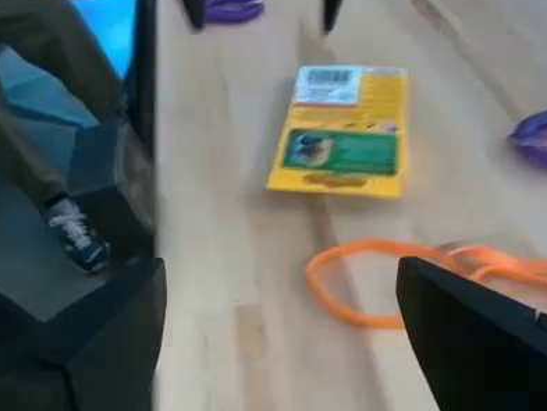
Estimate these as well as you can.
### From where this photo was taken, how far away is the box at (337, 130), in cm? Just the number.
26.7

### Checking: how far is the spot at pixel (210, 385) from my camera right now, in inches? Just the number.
7.6

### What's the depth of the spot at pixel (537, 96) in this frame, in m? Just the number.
0.282

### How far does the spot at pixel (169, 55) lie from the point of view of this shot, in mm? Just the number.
359

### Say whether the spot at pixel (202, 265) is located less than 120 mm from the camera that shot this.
no

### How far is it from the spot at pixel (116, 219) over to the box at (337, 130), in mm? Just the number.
136

